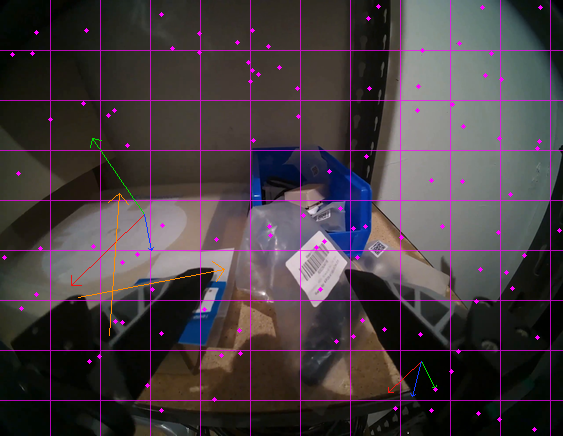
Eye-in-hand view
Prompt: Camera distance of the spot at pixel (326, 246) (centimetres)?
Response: 14.3 cm

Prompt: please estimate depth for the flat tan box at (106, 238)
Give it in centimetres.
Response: 16.6 cm

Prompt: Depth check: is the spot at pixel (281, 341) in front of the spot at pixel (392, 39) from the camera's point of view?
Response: Yes

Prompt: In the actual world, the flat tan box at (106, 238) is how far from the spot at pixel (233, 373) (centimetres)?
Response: 15.1 cm

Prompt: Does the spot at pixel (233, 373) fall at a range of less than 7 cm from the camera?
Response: No

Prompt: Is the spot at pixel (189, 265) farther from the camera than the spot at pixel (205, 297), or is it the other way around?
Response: The spot at pixel (189, 265)

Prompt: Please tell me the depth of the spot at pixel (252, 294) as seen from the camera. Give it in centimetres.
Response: 12.3 cm

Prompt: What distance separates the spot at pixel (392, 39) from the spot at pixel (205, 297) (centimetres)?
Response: 41.6 cm

